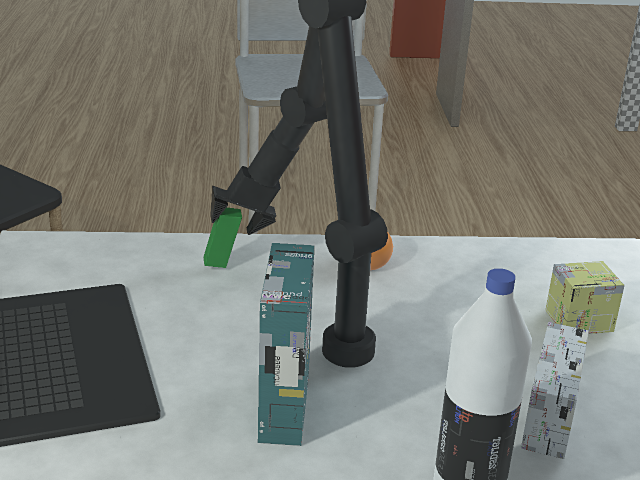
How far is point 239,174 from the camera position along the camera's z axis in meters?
1.524

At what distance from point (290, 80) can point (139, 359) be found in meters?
1.759

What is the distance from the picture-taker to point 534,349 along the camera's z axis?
1.473 meters

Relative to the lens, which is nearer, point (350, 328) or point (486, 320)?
point (486, 320)

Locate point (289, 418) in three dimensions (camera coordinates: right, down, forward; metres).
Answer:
(-0.039, 0.227, 1.236)

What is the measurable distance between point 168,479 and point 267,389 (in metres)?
0.163

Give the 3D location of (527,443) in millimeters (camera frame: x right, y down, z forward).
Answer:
(270, 265, 1264)

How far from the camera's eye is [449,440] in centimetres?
112.6

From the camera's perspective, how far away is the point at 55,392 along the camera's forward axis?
1.312m

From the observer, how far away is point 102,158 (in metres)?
3.543

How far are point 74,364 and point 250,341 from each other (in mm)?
259

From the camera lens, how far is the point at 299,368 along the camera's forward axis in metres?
1.198

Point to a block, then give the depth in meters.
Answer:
(222, 238), 1.585 meters

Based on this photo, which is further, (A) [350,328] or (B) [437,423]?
(A) [350,328]

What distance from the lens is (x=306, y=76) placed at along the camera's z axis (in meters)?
1.369

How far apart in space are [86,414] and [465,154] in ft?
8.697

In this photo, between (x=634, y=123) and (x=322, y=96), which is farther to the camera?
(x=634, y=123)

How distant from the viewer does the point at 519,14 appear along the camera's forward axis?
550.7cm
